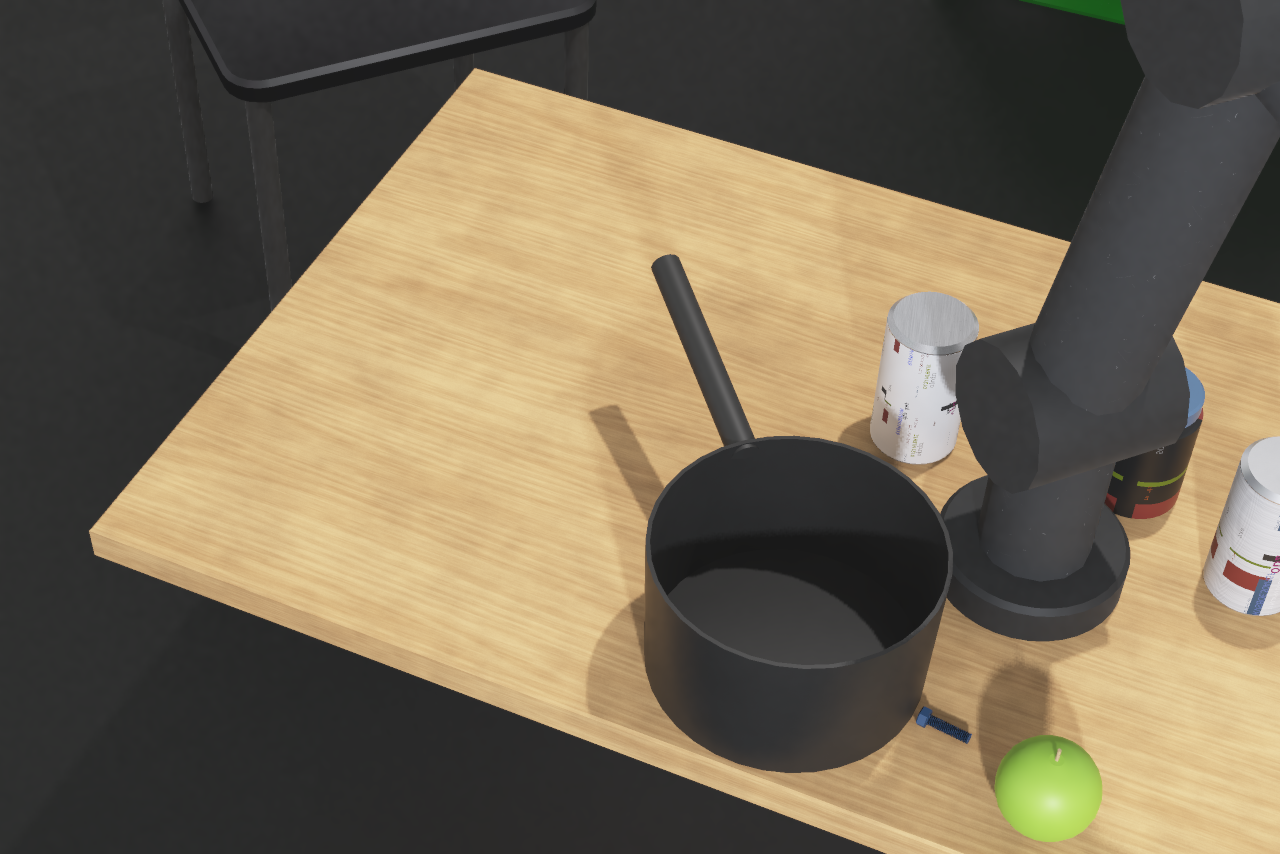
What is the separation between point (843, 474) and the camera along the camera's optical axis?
57.24 inches

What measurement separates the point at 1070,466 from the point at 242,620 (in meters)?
1.240

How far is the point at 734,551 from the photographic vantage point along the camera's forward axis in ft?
4.958

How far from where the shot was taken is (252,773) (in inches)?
86.88

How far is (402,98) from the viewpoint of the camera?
9.903 feet

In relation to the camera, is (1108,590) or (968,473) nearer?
(1108,590)

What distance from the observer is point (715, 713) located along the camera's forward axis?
1.365 m

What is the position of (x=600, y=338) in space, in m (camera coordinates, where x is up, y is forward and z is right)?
(0.070, 1.671, -0.031)

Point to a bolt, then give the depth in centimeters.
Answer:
(941, 725), 140.8 centimeters

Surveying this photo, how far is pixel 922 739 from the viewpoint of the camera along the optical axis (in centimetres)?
141.0

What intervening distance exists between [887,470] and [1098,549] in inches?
6.90

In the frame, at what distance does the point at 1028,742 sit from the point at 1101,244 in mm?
328

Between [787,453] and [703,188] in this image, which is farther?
[703,188]

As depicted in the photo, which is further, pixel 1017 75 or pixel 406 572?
pixel 1017 75

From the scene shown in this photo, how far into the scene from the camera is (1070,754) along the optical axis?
52.40 inches

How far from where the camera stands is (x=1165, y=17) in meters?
1.080

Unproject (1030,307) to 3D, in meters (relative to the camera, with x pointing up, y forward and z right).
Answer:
(0.097, 1.713, 0.316)

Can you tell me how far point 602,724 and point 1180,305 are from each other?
0.467m
